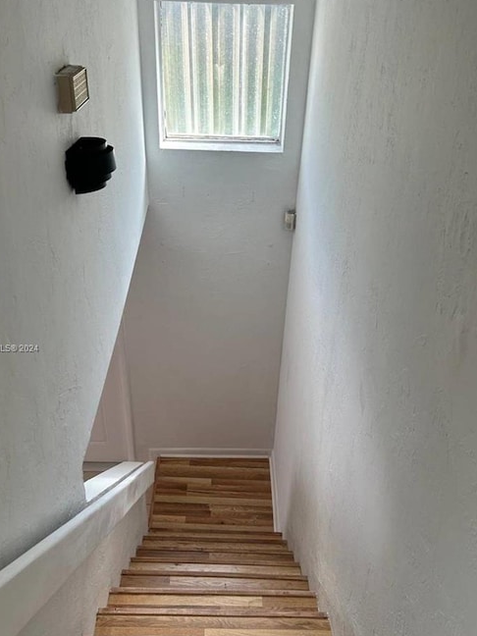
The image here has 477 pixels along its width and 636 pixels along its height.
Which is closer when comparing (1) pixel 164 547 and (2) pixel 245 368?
(1) pixel 164 547

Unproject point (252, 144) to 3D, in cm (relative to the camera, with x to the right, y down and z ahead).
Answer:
(10, -118, 388)

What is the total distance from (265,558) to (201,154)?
8.74ft

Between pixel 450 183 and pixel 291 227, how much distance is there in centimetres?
292

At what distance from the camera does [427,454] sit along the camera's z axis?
1.23 metres

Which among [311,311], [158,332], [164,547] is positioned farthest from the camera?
[158,332]

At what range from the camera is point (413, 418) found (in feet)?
4.34

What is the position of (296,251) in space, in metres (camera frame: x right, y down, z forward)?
(0.40, -0.45, 3.87)

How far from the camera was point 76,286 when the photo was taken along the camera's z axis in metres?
1.80

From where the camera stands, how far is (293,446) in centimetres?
358

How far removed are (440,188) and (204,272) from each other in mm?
3150

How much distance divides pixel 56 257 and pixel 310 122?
7.35 feet

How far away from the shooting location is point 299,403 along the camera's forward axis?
337 centimetres

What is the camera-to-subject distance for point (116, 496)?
2106mm

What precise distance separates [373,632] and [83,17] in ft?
7.16

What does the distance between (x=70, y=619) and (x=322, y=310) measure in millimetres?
1661

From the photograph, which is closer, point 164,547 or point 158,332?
point 164,547

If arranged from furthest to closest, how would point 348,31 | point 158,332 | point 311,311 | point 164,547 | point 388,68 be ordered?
point 158,332, point 164,547, point 311,311, point 348,31, point 388,68

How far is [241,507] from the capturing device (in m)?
4.53

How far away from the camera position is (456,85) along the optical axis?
1148 mm

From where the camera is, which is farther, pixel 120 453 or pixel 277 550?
pixel 120 453

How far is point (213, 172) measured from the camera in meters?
3.89

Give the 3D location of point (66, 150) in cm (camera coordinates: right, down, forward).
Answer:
(-52, -50, 169)
